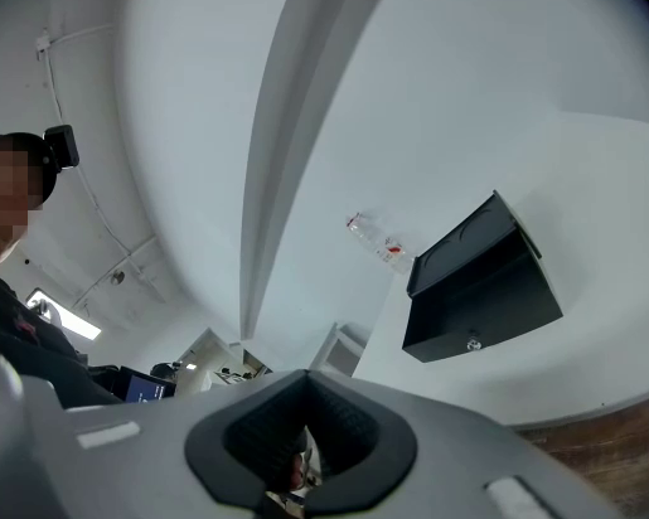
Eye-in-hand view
Checking the spot at 180,323 against the spot at 291,393, the one with less depth is the spot at 291,393.
The spot at 461,386 lies at roughly 19.9 centimeters from the camera.
The distance between the camera and the spot at 376,122 comes out to 52.6 centimeters.
The distance between the camera and the spot at 238,193 comes out to 75.7 centimeters.
Between the spot at 168,290 and the spot at 275,256, the greater distance from the camera belongs to the spot at 168,290.
